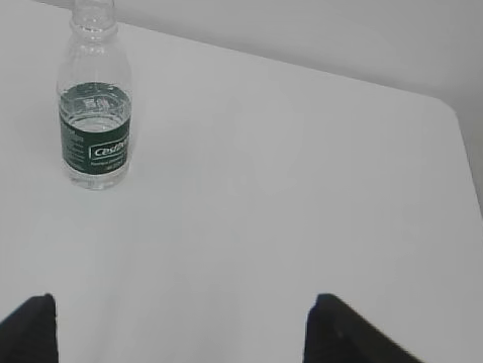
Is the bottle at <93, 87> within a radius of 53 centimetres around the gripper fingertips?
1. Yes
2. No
1. Yes
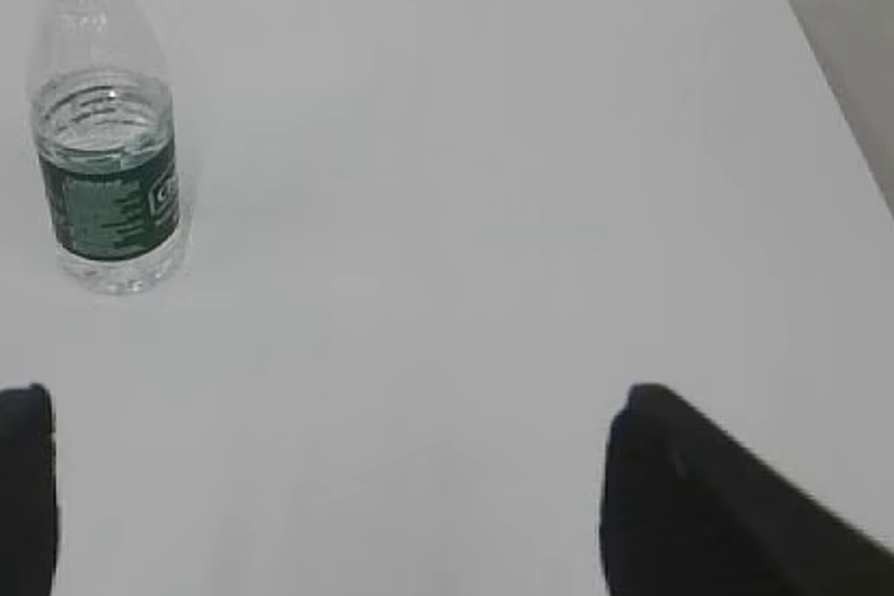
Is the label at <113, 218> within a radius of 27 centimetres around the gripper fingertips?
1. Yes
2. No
2. No
